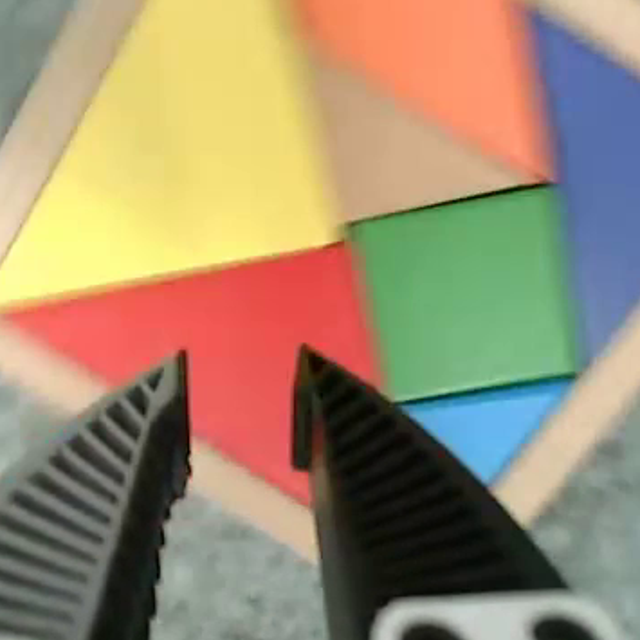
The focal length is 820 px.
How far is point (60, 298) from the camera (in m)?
0.149
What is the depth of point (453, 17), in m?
0.130
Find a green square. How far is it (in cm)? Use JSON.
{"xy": [469, 289], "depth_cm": 14.1}
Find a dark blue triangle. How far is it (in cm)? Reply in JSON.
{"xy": [622, 172], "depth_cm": 13.6}
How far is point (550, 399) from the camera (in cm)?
14.9
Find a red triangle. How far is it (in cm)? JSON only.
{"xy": [226, 334], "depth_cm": 14.8}
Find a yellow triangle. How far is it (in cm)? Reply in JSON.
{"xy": [172, 145], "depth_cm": 13.7}
